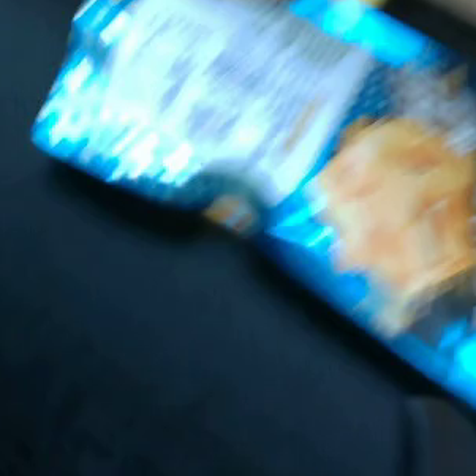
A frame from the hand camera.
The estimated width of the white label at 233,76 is 9.0 cm.
